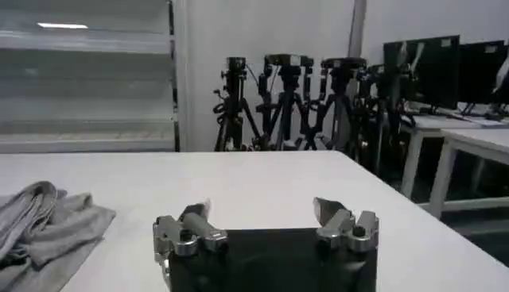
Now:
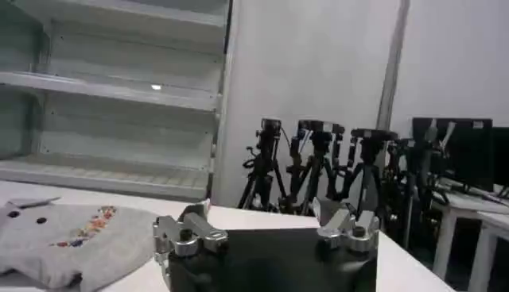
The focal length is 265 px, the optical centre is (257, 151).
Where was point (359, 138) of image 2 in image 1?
[329, 69]
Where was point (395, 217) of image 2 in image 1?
[366, 144]
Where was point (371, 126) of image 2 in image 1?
[342, 54]
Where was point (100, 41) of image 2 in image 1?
out of view
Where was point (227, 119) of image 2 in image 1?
[189, 61]
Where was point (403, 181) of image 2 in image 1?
[374, 108]
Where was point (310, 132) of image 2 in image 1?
[278, 67]
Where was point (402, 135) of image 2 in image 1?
[372, 61]
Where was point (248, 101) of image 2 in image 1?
[210, 41]
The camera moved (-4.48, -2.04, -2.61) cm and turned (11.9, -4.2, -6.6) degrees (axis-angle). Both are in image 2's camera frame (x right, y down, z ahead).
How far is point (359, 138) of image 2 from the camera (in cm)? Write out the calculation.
Match in image 1: (329, 69)
Lens distortion: small
Without the rotation = (329, 69) rotated by (-11.9, 4.2, 6.6) degrees = (353, 135)
Parallax in x = 353 - 359 = -6 px, too small to triangulate
Depth ≈ 146.7 cm
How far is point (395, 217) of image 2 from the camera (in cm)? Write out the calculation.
Match in image 1: (366, 144)
Lens distortion: small
Without the rotation = (366, 144) rotated by (-11.9, 4.2, 6.6) degrees = (389, 215)
Parallax in x = 389 - 395 = -6 px, too small to triangulate
Depth ≈ 119.7 cm
